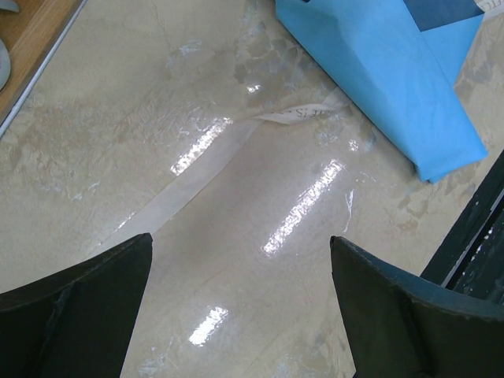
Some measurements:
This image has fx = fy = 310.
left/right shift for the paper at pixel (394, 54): 140mm right
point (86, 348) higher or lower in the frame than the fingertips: lower
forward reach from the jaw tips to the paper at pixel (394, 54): 207mm
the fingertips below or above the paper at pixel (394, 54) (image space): below
